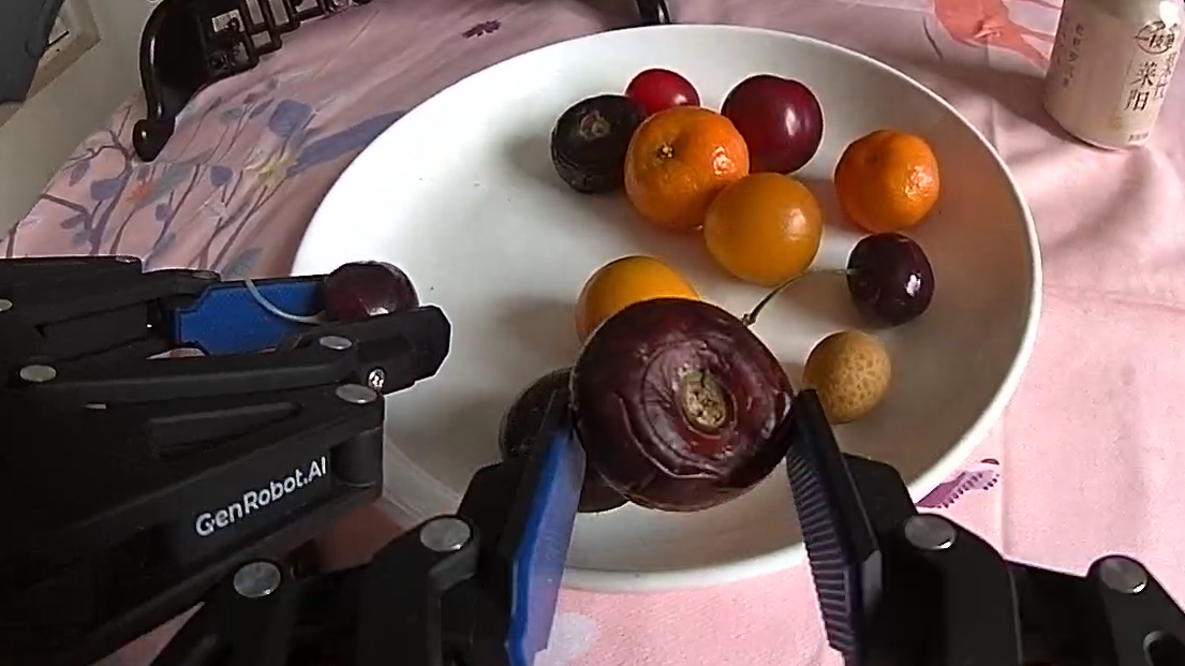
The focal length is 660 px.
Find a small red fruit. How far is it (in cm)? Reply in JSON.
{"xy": [654, 86], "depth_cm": 26.9}
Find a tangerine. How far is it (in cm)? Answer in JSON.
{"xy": [684, 154], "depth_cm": 22.4}
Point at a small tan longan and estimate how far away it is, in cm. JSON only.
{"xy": [850, 363], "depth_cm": 17.1}
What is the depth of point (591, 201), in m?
0.261
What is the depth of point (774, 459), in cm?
11.1
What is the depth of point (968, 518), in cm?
16.1
